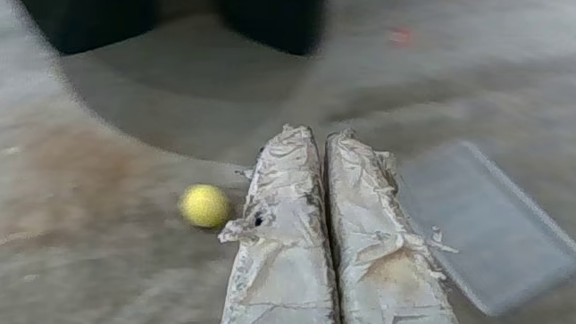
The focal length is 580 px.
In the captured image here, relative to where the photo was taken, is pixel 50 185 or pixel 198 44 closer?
pixel 50 185

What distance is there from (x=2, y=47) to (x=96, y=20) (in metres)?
0.259

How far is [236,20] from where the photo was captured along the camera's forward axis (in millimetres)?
1216

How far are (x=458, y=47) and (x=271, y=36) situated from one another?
374 millimetres

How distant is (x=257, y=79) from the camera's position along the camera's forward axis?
3.749ft

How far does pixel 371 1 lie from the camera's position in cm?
129.3

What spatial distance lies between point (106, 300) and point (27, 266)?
0.156 meters

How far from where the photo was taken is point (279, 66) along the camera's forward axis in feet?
3.830

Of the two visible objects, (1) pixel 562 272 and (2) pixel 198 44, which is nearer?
(1) pixel 562 272

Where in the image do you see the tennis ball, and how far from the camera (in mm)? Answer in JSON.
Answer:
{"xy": [204, 204], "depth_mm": 882}

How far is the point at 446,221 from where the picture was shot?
0.893m

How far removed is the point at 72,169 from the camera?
1.018m

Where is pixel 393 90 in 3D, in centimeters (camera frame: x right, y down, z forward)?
(19.5, -13.1, 109.7)

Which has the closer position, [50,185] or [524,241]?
[524,241]

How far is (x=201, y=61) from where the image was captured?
119.3 cm

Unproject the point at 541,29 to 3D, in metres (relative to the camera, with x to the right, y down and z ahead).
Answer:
(0.510, -0.267, 1.193)

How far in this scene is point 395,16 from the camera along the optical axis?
1.251 meters

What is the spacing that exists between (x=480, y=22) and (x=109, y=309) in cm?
91.4
